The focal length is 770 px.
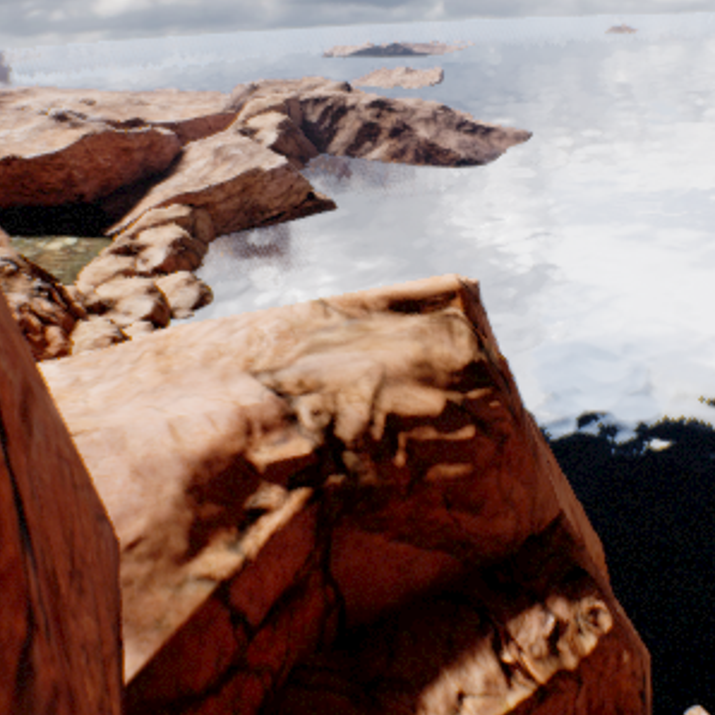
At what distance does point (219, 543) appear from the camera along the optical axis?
48.3ft

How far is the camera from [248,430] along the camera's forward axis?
16.6m

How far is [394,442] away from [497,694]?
17.0 feet

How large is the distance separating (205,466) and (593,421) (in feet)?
131

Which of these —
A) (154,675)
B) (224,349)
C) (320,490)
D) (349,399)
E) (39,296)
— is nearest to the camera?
(154,675)

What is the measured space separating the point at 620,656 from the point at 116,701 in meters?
12.4

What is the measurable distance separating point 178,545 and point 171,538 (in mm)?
189

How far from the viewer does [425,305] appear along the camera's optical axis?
22.0 metres

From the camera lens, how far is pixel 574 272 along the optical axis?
73.5m

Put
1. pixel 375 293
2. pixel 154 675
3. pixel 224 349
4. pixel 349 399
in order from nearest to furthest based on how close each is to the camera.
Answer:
pixel 154 675 → pixel 349 399 → pixel 224 349 → pixel 375 293

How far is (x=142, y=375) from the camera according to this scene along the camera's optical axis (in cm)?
1927

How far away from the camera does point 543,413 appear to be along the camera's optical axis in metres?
52.4

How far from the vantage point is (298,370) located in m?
19.1

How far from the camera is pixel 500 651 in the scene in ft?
54.6

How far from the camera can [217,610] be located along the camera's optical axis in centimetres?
1410

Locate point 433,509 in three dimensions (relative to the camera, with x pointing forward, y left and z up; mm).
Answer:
(17764, -1721, -3200)

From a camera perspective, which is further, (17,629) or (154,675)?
(154,675)

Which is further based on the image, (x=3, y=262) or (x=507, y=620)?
(x=3, y=262)

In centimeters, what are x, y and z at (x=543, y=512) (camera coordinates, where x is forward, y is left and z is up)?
(2040, -480, -379)

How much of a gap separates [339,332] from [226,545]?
7.40 metres

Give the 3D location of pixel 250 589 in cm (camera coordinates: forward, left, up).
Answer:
(1471, 181, -390)

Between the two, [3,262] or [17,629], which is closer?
[17,629]

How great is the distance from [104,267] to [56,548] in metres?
70.1
